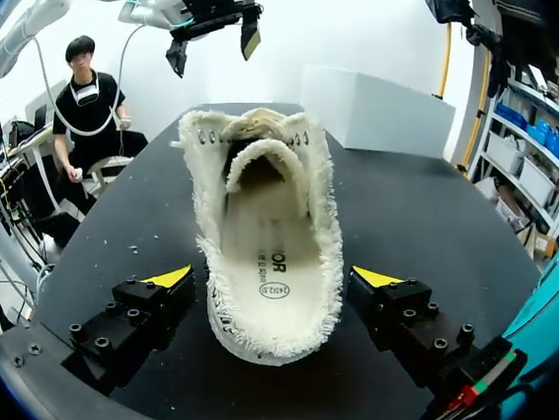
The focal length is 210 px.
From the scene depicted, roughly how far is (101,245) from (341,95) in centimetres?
42.5

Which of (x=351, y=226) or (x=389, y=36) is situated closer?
(x=351, y=226)

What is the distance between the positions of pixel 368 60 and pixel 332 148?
141.5 centimetres

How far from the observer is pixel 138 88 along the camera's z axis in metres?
1.174

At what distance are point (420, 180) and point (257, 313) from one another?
33.0cm

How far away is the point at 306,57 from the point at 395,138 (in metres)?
1.274

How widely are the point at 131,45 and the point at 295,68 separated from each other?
1327 millimetres

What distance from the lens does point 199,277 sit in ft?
0.459

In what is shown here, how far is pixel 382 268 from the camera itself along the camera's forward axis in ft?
0.512

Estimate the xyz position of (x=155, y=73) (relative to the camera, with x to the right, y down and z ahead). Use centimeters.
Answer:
(-94.9, -103.1, 113.1)

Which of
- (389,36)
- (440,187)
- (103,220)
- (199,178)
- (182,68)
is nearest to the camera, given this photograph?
(199,178)

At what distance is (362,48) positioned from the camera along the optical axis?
110.5 centimetres

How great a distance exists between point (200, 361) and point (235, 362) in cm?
2.1

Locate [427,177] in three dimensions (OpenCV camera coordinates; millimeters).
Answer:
(264, -54, 301)

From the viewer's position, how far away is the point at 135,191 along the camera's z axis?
214 millimetres

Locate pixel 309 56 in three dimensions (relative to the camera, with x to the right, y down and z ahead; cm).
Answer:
(22.5, -109.2, 119.1)

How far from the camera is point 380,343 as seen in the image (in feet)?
0.226

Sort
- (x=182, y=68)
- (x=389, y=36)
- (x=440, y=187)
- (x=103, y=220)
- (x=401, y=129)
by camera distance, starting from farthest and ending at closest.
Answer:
(x=389, y=36)
(x=401, y=129)
(x=440, y=187)
(x=182, y=68)
(x=103, y=220)

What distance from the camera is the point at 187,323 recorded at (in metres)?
0.110

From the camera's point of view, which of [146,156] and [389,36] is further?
[389,36]

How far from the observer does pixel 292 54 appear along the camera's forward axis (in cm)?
118.5

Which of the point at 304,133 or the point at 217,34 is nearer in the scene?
the point at 304,133

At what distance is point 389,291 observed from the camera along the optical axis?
0.072 meters
